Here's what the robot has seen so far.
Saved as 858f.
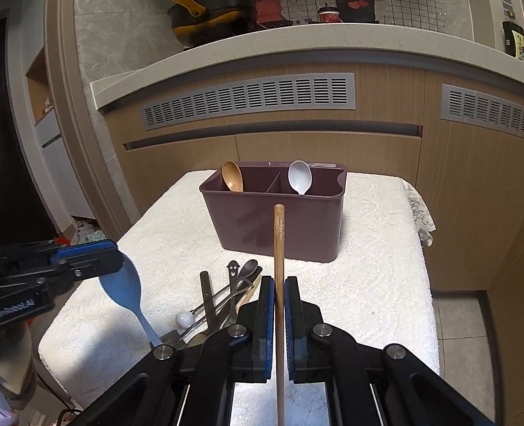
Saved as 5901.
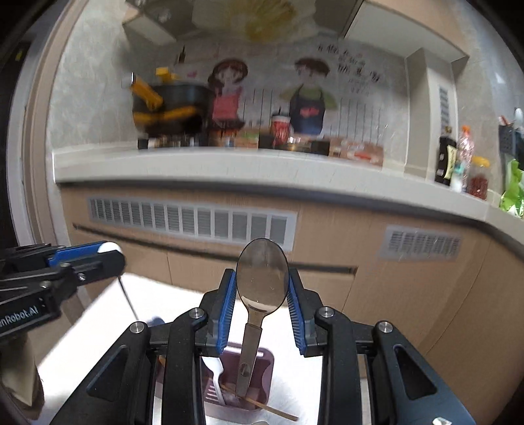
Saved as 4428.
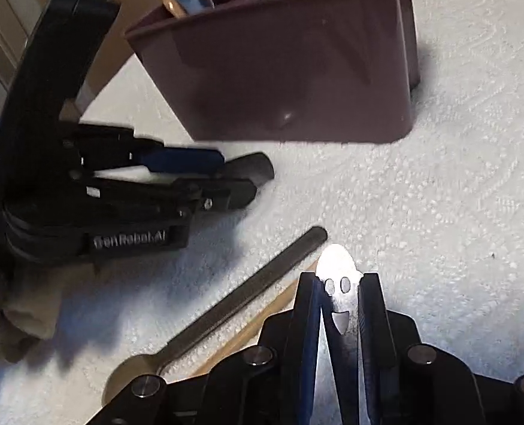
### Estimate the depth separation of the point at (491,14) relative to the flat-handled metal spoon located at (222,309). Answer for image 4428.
Around 67 mm.

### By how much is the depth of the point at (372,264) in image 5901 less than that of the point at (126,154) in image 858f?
344 mm.

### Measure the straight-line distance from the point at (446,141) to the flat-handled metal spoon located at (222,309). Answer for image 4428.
Around 161 mm.

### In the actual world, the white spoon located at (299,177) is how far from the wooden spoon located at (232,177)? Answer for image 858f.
Around 102 mm.

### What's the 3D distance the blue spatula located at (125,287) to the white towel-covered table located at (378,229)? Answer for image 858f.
Around 348 mm.

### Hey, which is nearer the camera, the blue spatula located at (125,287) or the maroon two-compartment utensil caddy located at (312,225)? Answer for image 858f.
The blue spatula.

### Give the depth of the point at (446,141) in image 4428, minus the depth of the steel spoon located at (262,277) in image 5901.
70 mm.

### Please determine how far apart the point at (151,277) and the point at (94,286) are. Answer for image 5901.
Around 394 mm.

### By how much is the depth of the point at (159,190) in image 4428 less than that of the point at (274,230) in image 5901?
222 mm.

